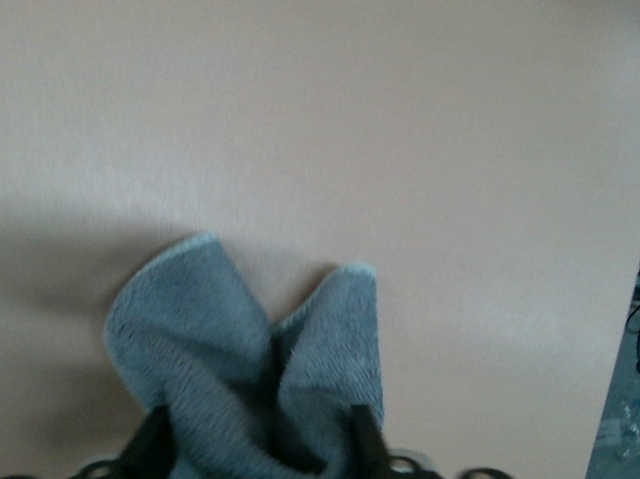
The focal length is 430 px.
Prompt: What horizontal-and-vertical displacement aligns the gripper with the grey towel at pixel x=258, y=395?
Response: 0.1 in to the left and 0.2 in up, then it's aligned.

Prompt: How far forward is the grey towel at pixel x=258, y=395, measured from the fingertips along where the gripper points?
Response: Around 0.5 in forward.

